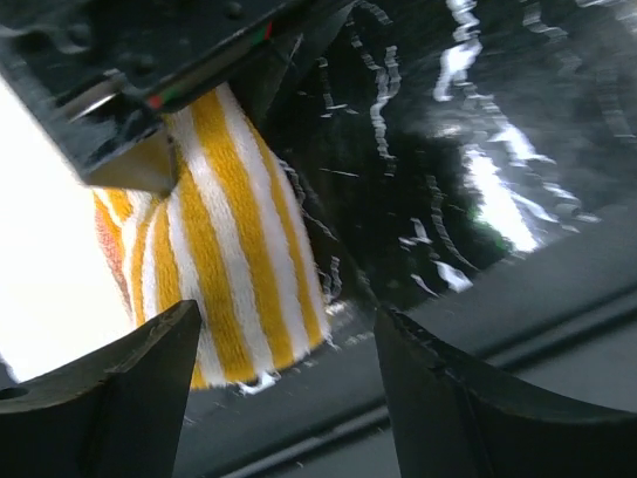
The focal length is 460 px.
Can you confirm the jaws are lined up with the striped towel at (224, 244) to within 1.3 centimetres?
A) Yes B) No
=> B
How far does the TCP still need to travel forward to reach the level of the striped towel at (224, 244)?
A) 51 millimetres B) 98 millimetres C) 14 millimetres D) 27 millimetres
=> C
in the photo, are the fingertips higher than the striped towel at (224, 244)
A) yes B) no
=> B
